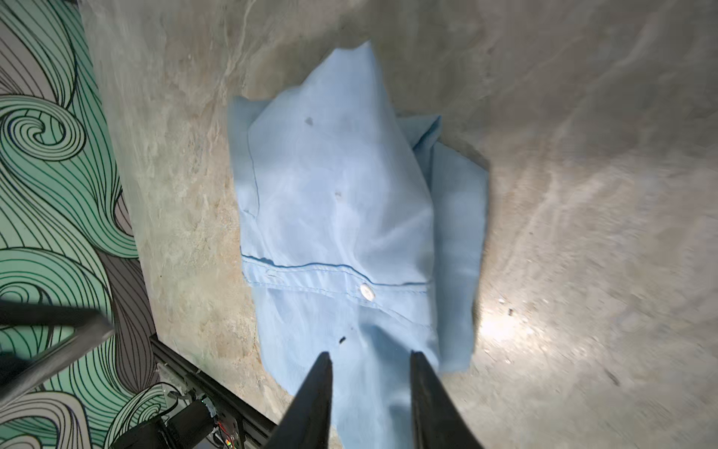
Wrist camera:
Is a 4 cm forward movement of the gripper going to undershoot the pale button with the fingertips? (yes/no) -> yes
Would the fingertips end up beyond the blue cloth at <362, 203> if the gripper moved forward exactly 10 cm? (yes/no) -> yes
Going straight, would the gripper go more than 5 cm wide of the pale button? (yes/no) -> no
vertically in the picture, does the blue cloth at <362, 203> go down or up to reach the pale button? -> down
